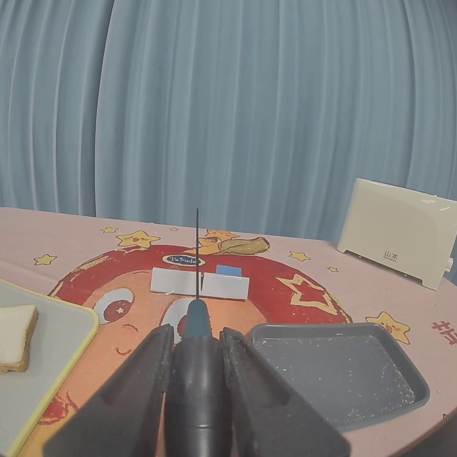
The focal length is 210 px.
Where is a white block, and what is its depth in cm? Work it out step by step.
Position in the image: (216, 285)
Opposite edges: (202, 284), (248, 289)
Apparent size = √((248 - 202)² + (289 - 284)²) = 46 px
True size ≈ 5.5 cm
Depth = focal length · true size / apparent size = 210 · 5.5 / 46 = 25.1 cm
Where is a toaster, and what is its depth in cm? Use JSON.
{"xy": [391, 225], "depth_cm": 30.4}
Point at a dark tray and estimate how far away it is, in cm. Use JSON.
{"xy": [353, 371], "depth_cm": 13.3}
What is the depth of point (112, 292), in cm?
23.5
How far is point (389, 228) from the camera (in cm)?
30.8
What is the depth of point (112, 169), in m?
0.950
